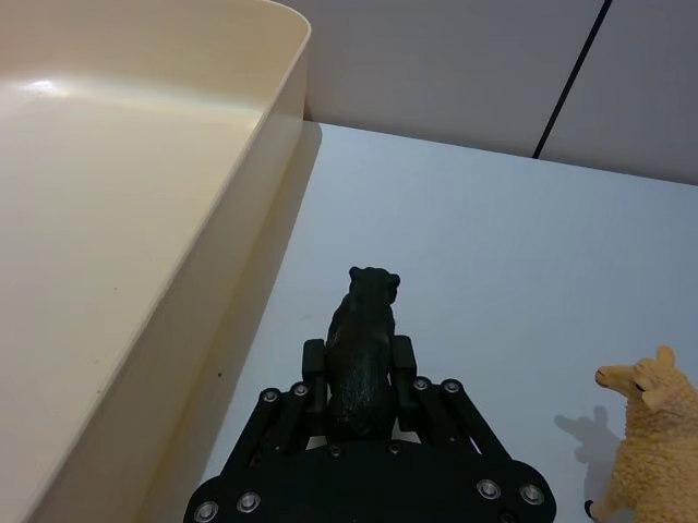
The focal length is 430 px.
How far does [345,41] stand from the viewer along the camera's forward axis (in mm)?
296

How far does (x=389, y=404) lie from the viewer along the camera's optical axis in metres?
0.147

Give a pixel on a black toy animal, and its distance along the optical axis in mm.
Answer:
(363, 327), 162 mm

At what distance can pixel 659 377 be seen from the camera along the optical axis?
13.4 cm

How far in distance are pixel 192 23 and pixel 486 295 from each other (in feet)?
0.872

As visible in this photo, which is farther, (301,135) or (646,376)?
(301,135)

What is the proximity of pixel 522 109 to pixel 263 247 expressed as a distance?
21.5 centimetres

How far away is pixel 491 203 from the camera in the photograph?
292mm

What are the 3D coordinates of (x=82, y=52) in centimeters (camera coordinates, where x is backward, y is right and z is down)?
(-31.7, -19.7, -15.6)

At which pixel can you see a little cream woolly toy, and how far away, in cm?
[646, 441], 13.8 cm

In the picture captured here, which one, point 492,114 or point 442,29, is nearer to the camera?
point 442,29

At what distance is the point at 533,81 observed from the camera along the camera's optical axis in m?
0.296

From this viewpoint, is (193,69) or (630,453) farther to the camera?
(193,69)

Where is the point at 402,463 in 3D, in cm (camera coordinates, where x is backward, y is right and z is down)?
(-10.9, 1.4, 5.2)

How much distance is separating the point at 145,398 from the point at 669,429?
6.37 inches

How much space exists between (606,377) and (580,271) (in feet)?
0.425

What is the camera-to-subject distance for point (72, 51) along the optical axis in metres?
0.316

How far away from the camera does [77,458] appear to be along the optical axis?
97 mm

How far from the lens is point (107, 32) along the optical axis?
0.999ft
